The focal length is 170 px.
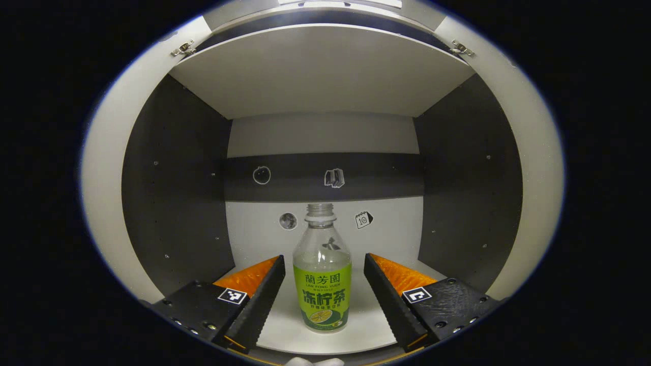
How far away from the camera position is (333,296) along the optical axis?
11.8 centimetres

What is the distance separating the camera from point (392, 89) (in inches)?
9.31

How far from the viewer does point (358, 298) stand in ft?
0.75

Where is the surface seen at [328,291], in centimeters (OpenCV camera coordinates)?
(0.0, 10.5, 11.7)

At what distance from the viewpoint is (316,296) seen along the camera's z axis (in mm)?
117

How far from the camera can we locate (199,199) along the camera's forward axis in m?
0.23

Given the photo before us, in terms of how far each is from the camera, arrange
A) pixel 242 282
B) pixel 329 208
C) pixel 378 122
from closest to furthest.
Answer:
pixel 242 282
pixel 329 208
pixel 378 122

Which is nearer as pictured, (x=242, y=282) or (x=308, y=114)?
(x=242, y=282)

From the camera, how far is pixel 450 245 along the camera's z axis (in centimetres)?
23.4

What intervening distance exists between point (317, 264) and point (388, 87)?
12.56 inches

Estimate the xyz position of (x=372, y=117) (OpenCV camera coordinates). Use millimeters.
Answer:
(102, -183, 347)

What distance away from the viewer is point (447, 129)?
24.0 centimetres

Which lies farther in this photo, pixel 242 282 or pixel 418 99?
pixel 418 99

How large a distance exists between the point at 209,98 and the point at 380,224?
46.3cm

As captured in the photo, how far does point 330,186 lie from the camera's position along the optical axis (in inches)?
13.09

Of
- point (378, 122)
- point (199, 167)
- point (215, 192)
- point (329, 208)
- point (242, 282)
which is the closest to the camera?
point (242, 282)

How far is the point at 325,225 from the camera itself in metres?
0.14

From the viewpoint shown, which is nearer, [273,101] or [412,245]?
[273,101]

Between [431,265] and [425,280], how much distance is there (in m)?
0.30

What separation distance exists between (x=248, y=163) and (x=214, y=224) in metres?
0.17

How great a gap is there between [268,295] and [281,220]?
0.24 m

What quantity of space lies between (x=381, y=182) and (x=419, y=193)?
107 millimetres

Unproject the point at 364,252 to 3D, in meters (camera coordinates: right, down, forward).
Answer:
(0.081, 0.169, 0.337)
